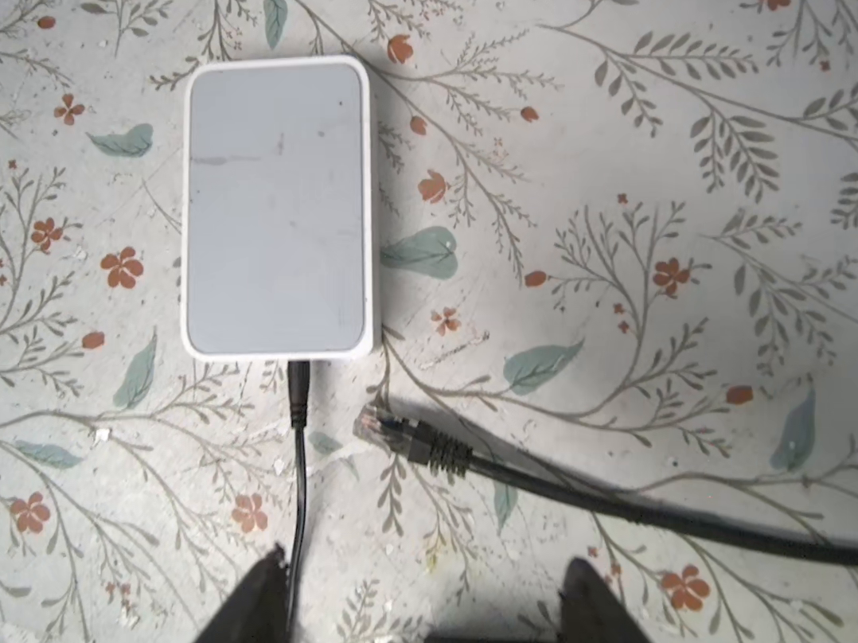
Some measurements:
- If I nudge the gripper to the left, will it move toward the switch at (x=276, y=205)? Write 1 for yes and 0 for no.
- 1
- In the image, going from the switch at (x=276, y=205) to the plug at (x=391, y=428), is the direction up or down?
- down
